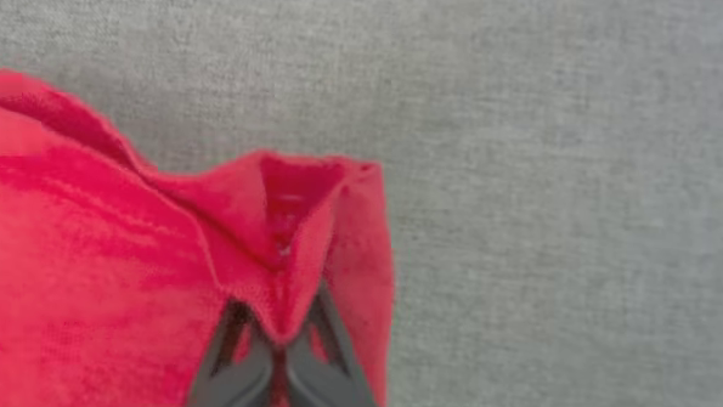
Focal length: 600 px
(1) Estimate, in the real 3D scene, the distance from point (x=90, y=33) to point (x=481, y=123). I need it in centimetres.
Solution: 10.9
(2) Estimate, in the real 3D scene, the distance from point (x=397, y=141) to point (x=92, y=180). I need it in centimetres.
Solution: 8.0
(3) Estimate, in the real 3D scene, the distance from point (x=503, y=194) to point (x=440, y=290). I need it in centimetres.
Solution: 3.1
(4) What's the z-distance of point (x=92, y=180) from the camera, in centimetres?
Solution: 14.1
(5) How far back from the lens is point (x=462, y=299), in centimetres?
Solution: 16.1
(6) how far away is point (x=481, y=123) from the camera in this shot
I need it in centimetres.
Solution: 17.0
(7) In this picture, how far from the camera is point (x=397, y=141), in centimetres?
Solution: 16.5
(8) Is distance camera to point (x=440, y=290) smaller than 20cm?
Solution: Yep
